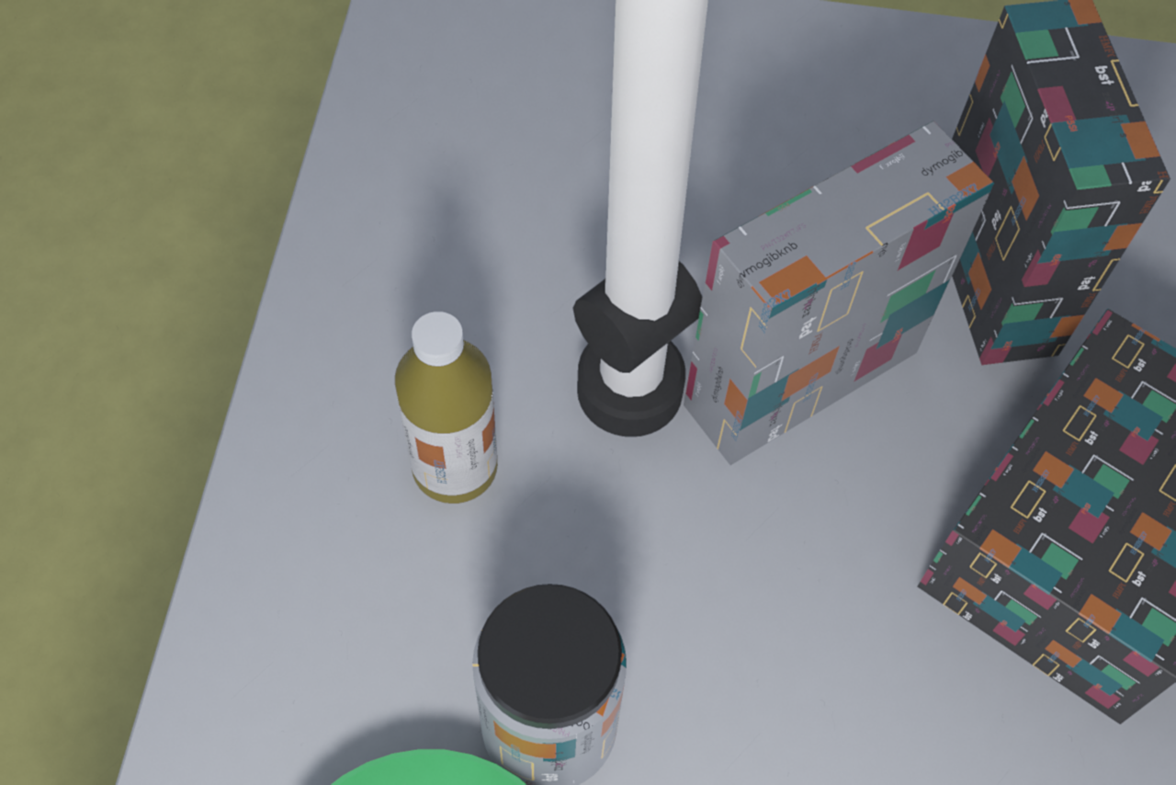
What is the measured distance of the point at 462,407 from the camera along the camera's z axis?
0.87 metres

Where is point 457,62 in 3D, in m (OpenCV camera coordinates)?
(-0.110, -0.276, 1.173)

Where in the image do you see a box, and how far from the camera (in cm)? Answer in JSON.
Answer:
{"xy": [1050, 178], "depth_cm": 89.0}

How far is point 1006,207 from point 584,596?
41.5cm

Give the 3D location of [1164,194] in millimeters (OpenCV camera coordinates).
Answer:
(463, -159, 1126)

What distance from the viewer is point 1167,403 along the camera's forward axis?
92.0 cm

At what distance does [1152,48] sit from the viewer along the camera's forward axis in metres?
1.20

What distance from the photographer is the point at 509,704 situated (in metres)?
0.76

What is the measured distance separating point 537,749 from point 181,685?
26.6 cm

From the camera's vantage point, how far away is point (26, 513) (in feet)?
5.52

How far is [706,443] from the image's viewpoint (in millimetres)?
1008

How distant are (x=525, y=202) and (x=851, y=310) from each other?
0.32 m

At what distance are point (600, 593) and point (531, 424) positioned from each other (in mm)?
138

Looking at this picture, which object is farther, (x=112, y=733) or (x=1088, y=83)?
(x=112, y=733)

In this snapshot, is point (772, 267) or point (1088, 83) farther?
point (1088, 83)

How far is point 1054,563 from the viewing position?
2.833 ft

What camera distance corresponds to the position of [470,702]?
91.3 cm
